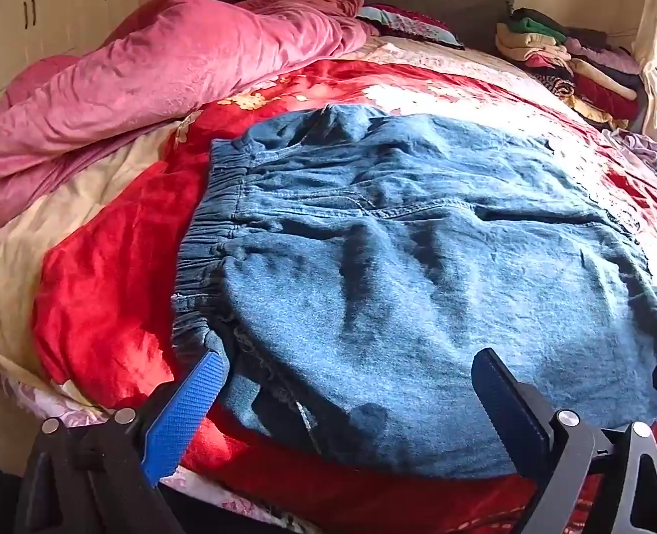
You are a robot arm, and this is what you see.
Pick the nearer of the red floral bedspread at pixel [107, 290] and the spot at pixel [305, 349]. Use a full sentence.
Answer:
Weighing the red floral bedspread at pixel [107, 290] against the spot at pixel [305, 349] for camera distance, the nearer is the spot at pixel [305, 349].
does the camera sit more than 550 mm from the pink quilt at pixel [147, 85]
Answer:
Nope.
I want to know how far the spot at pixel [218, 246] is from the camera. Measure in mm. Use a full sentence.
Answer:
The spot at pixel [218, 246] has a depth from the camera of 176 mm.
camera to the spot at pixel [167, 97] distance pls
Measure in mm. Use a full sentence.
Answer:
Seen from the camera, the spot at pixel [167, 97] lies at a depth of 336 mm.
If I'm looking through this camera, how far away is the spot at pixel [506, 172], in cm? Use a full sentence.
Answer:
Looking through the camera, the spot at pixel [506, 172] is about 28.3 cm away.
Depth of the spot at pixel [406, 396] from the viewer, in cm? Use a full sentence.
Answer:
The spot at pixel [406, 396] lies at roughly 13.3 cm from the camera.
